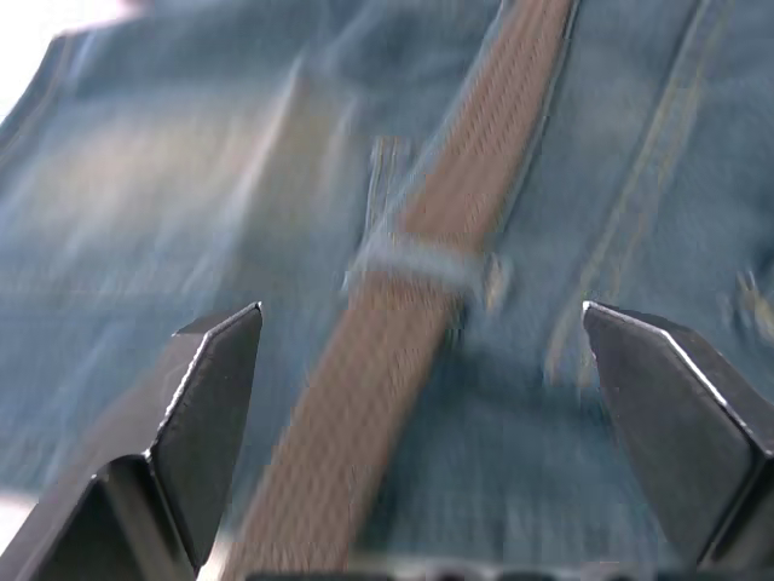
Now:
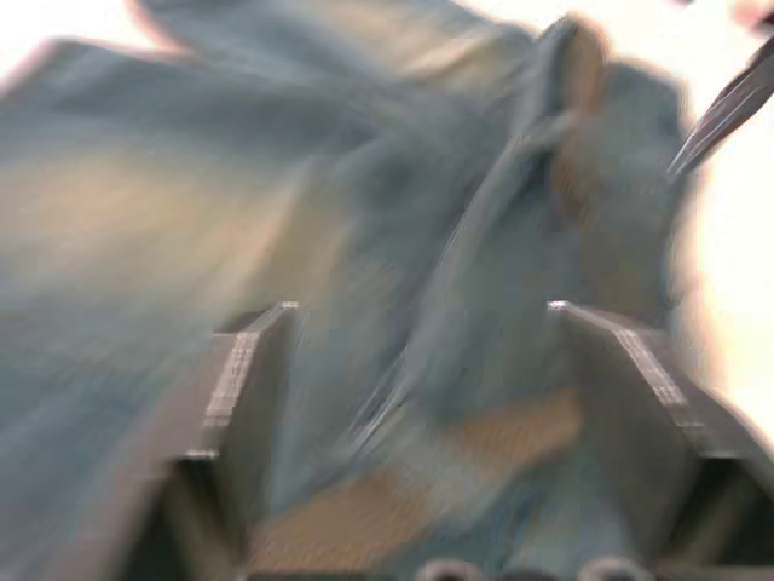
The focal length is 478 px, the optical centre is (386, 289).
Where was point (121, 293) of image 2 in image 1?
[145, 238]
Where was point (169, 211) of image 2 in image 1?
[176, 152]
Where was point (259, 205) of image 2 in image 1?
[257, 119]
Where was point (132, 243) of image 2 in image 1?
[149, 192]
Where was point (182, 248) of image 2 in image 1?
[192, 182]
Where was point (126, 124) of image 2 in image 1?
[128, 88]
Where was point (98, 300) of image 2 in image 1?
[128, 250]
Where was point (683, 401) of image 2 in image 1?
on the gripper
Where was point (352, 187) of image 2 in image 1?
[350, 69]
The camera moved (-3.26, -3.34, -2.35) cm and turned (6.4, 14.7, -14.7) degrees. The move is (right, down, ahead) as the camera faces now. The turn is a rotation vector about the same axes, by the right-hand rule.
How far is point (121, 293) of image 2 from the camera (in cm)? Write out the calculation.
In image 1: (145, 238)
Lens distortion: small
With the camera's turn undone = (145, 238) rotated by (-6.4, -14.7, 14.7) degrees = (-10, 200)
Disparity in x = -10 − 121 = -131 px
Pixels from centre = -10 − 386 = -396 px
Depth = (focal length × move right − pixels from centre × move ahead) ÷ disparity = (478 × (-3.26) − (-396) × (-2.35)) ÷ (-131) = (-1558.28 − 930.6) ÷ (-131) = -2488.88 ÷ (-131) = 19.0 cm
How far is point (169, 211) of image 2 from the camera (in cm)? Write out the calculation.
In image 1: (176, 152)
Lens distortion: small
With the camera's turn undone = (176, 152) rotated by (-6.4, -14.7, 14.7) degrees = (63, 121)
Disparity in x = 63 − 169 = -106 px
Pixels from centre = 63 − 386 = -323 px
Depth = (focal length × move right − pixels from centre × move ahead) ÷ disparity = (478 × (-3.26) − (-323) × (-2.35)) ÷ (-106) = (-1558.28 − 759.05) ÷ (-106) = -2317.33 ÷ (-106) = 21.9 cm
